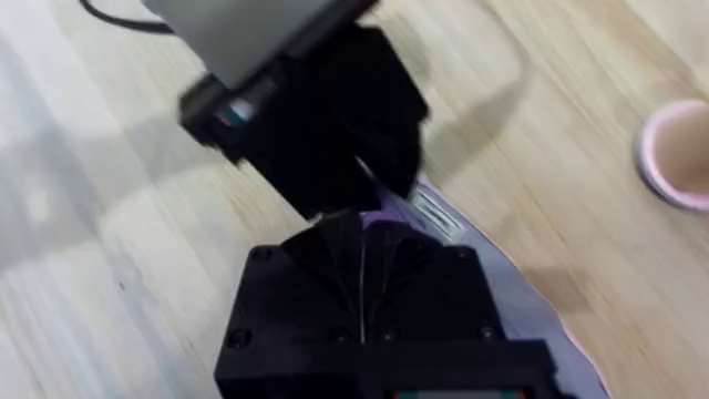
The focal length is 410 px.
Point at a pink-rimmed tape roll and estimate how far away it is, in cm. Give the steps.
Pixel: (672, 139)
Edge pixels: (672, 103), (672, 203)
Apparent span = 203 - 103 = 100 px
True span ≈ 7.6 cm
Distance = focal length · true span / apparent span = 410 · 7.6 / 100 = 31.2 cm
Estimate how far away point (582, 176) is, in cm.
31.4
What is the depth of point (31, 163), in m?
0.35
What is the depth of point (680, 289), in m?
0.29
